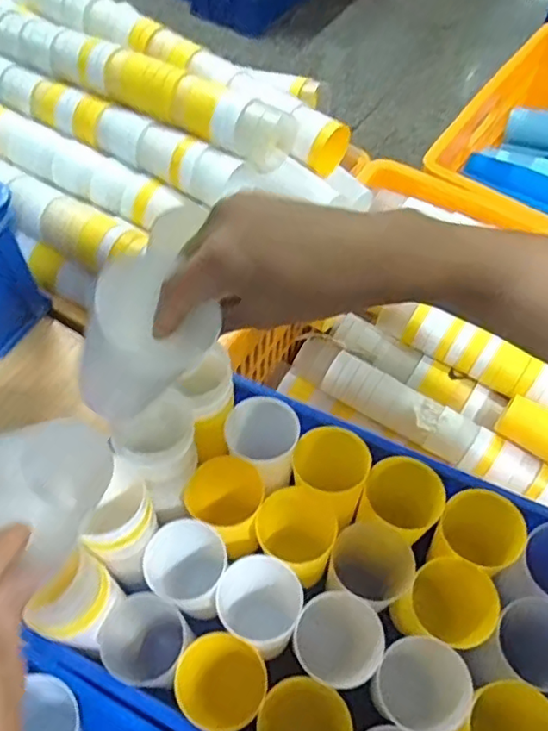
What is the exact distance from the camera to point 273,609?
53.3 cm

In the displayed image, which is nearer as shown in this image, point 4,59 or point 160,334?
point 160,334

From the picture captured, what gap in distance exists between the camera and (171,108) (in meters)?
0.74

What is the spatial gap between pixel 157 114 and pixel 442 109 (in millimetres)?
1632

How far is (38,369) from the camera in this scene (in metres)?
0.68

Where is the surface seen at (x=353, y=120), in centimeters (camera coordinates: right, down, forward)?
(26.6, -82.0, 213.5)

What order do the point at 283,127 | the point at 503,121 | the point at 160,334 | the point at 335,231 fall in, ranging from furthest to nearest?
the point at 503,121 → the point at 283,127 → the point at 160,334 → the point at 335,231

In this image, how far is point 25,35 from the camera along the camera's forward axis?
828 mm

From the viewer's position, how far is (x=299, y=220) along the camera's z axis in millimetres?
305

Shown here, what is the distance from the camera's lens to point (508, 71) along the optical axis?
1.15m

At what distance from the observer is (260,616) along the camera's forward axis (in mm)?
535

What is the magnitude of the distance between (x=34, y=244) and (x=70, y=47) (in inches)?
10.84

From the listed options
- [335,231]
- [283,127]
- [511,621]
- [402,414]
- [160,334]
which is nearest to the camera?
[335,231]

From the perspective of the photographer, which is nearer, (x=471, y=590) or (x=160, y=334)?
(x=160, y=334)

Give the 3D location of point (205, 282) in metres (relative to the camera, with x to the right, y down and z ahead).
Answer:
(-0.035, -0.041, 0.308)

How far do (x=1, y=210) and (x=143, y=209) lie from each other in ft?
0.61

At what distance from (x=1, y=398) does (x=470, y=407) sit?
22.77 inches

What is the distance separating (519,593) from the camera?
45.5cm

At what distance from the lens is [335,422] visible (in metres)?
0.53

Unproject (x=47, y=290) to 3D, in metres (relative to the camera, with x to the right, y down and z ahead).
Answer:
(-0.275, -0.091, 0.737)

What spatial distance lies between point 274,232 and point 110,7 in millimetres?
745

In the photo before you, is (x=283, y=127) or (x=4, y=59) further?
(x=4, y=59)

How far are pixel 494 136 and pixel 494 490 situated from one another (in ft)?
2.69
